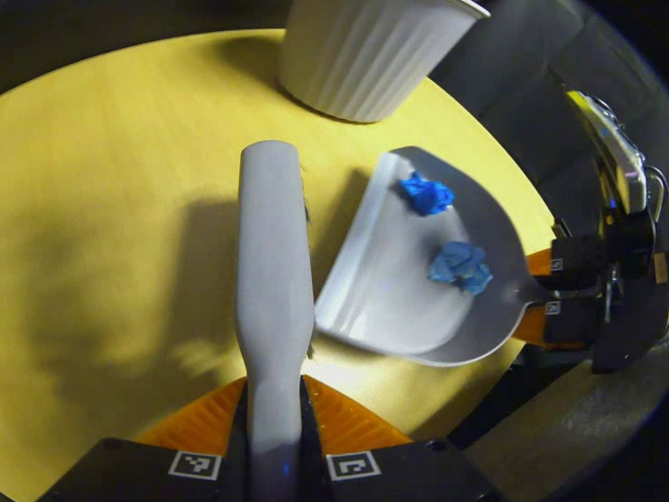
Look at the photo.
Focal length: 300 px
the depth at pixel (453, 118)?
455 mm
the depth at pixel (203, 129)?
250 mm
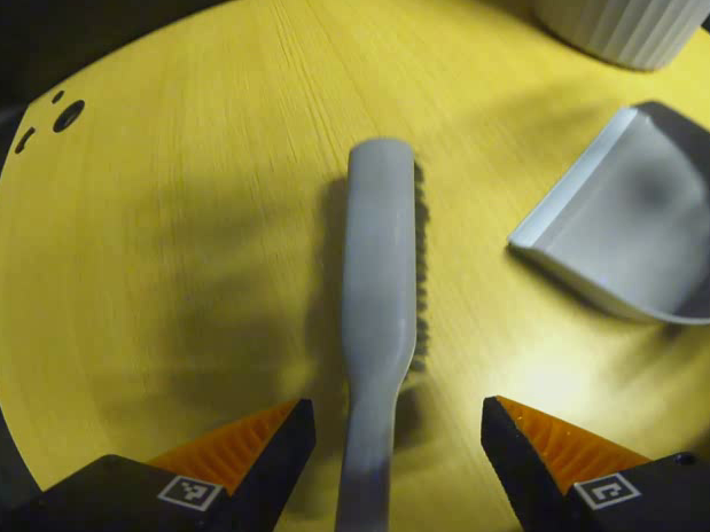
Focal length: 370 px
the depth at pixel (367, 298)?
161 mm
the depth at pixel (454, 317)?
196 mm
